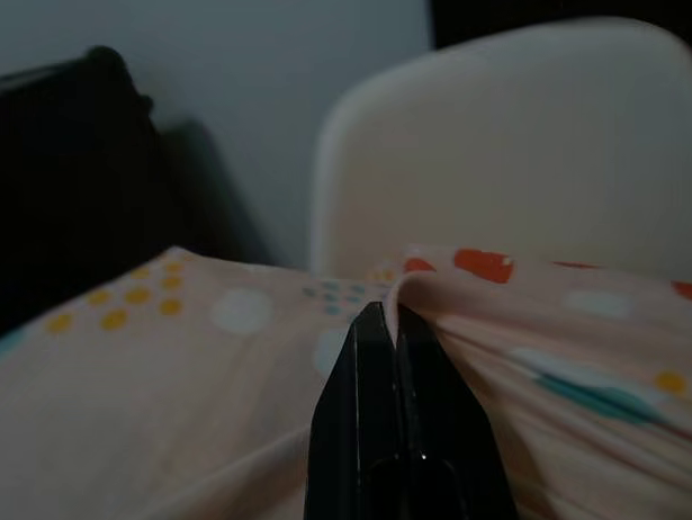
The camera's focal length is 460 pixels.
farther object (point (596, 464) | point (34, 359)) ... Point (34, 359)
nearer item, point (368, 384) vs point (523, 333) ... Point (368, 384)
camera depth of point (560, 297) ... 118 mm
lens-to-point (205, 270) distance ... 137 mm
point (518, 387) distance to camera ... 99 mm
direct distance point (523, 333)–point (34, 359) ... 125 mm
